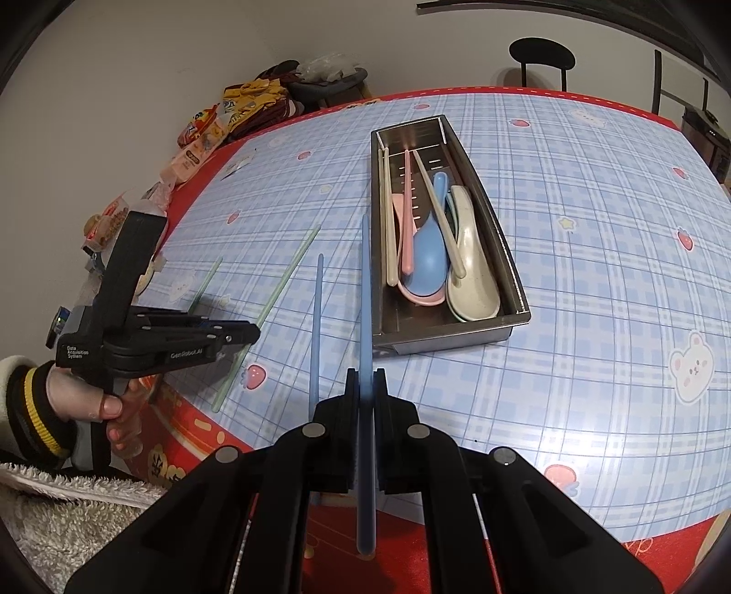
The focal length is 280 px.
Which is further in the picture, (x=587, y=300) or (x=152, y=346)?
(x=587, y=300)

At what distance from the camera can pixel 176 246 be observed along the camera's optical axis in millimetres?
458

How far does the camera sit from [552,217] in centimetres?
20.7

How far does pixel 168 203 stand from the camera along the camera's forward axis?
2.066 feet

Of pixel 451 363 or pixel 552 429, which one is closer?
pixel 552 429

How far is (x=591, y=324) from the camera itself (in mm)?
154

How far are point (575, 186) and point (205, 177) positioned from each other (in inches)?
31.28

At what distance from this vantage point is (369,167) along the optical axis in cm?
33.7

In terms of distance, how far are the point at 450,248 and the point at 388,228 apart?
56 mm

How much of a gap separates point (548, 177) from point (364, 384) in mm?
281

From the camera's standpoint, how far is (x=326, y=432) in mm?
78

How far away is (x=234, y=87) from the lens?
0.809 m

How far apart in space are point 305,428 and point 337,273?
195 mm

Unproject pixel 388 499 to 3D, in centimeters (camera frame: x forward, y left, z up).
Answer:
(15.0, -1.6, -12.7)

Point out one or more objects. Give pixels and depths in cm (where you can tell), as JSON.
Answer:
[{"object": "blue chopstick", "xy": [364, 293]}, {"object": "tablecloth", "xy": [594, 229], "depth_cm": 18.5}, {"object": "steel tray", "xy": [514, 320], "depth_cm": 14.1}]

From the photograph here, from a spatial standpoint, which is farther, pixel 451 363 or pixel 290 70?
pixel 290 70

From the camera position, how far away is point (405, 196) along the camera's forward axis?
248 mm

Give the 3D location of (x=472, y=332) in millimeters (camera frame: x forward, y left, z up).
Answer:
(149, -61, -16)
